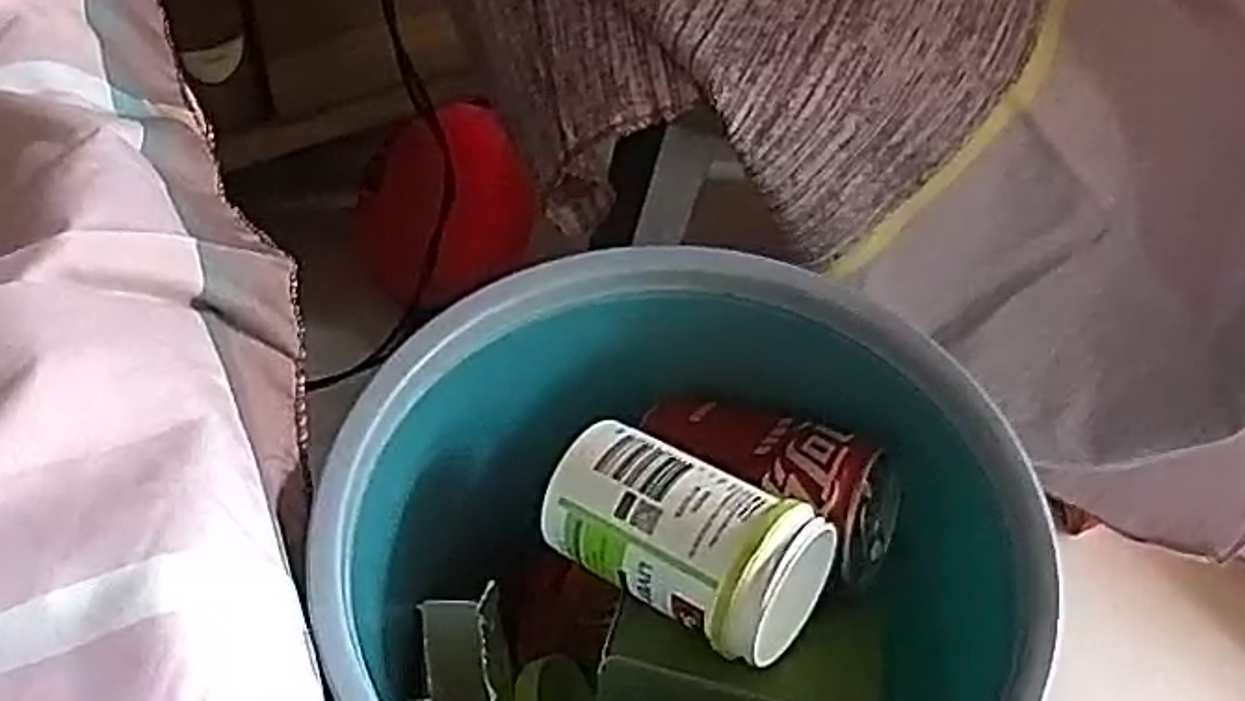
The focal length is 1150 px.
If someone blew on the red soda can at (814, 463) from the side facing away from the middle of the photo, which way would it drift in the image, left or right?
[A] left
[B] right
A

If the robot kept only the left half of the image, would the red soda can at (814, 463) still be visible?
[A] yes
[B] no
B

